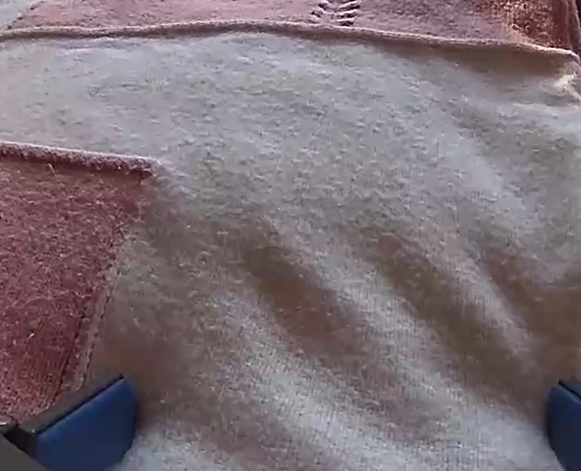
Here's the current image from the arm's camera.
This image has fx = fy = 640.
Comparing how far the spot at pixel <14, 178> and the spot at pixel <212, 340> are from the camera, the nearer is the spot at pixel <212, 340>.
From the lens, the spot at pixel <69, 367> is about 15.1 cm away.
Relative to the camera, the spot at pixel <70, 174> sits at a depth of 19.6 cm.
